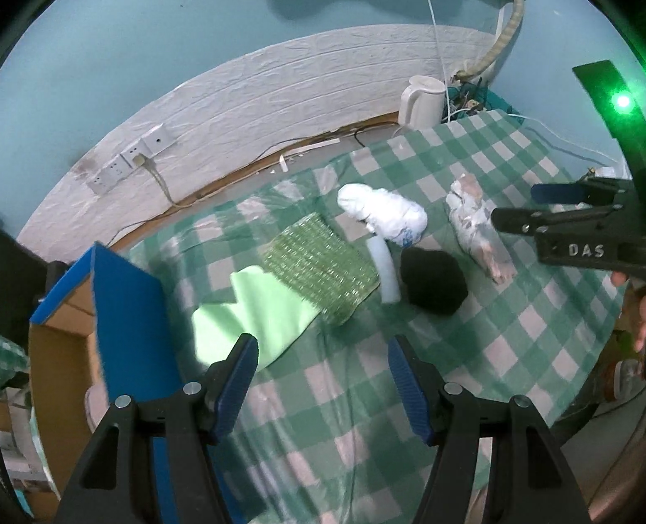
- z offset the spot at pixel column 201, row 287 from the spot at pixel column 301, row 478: 3 inches
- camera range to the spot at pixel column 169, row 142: 24 inches
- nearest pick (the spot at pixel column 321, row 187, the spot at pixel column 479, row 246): The spot at pixel column 479, row 246
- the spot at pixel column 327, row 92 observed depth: 27 inches
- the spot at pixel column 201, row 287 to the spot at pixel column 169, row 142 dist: 25 inches
